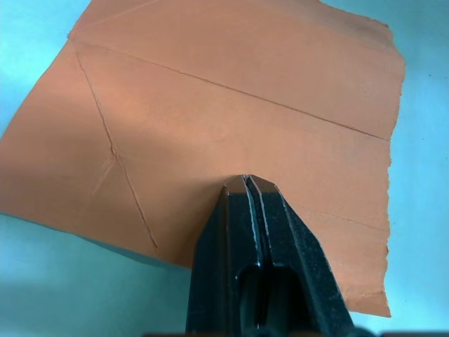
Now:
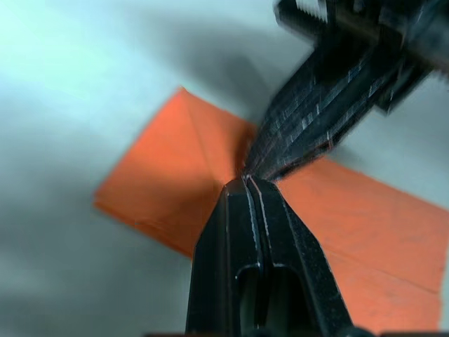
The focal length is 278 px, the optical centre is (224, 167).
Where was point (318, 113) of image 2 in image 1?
moved
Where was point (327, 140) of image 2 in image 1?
moved
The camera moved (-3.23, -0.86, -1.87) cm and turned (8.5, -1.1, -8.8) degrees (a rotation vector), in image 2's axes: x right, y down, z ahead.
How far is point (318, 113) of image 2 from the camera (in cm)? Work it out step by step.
Same point in image 1: it moved, so can't triangulate
Depth by eye ≈ 10.1 cm
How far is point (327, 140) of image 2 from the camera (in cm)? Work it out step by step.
Same point in image 1: it moved, so can't triangulate
Depth by eye ≈ 9.9 cm
